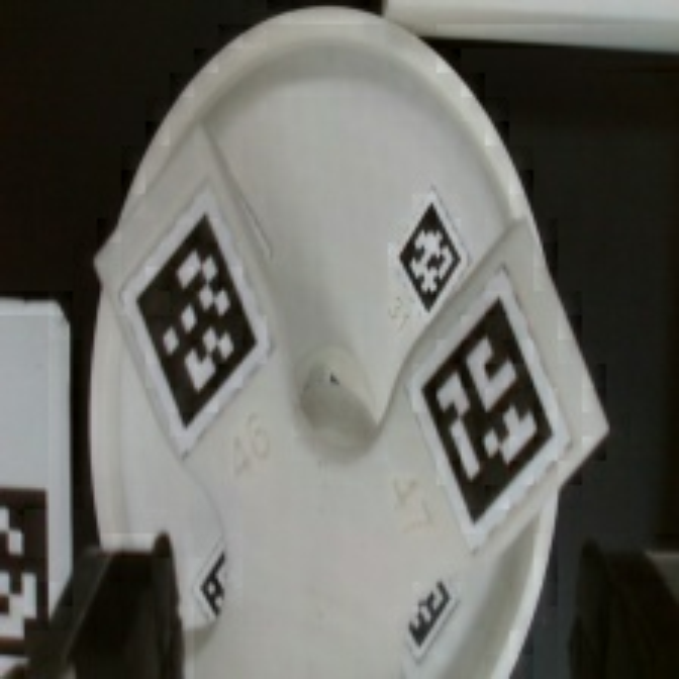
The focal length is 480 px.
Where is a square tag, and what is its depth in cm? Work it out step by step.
Position in the image: (198, 328)
Edge pixels: (136, 345), (252, 299)
Size in the image = √((252 - 136)² + (345 - 299)²) = 125 px
Physical size ≈ 2.7 cm
Distance from the camera = focal length · physical size / size in the image = 480 · 2.7 / 125 = 10.4 cm
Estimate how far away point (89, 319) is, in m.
0.219
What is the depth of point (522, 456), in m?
0.103
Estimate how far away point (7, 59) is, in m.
0.211
